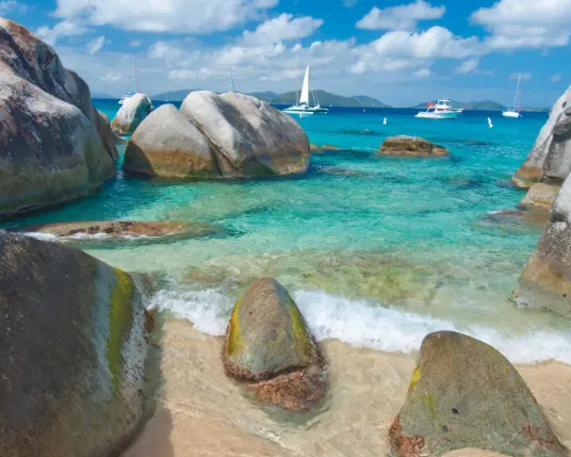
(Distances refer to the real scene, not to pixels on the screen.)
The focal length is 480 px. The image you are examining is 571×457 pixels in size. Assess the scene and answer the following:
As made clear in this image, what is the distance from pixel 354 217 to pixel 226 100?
8971 millimetres

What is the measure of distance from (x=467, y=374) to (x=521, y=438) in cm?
64

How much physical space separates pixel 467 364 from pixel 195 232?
23.3 ft

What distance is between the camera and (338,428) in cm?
446

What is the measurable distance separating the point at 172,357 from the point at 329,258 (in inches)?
165

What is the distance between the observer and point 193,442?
413cm

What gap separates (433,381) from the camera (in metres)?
4.40

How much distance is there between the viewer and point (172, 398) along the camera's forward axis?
4.72 meters

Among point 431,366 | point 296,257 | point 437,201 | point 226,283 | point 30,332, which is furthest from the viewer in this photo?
point 437,201

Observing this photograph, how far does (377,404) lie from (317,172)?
51.5 ft

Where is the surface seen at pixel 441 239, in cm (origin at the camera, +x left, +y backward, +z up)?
(-339, -1039, -23)

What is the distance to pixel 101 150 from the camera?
644 inches

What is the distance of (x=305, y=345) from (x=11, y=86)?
11.7 meters

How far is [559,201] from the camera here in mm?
7072

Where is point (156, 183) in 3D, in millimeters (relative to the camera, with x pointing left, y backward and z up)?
(4477, -16619, 1558)

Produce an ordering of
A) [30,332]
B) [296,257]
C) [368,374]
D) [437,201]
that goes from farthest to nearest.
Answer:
[437,201]
[296,257]
[368,374]
[30,332]

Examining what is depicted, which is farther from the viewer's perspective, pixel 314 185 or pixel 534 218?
pixel 314 185

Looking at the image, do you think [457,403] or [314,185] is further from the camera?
[314,185]

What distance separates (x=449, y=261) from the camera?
8.90 meters

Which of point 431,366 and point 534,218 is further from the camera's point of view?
point 534,218

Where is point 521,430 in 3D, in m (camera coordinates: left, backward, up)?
(-2.03, -4.16, -1.74)

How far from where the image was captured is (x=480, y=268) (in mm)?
8566

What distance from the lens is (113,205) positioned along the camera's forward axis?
1361 cm
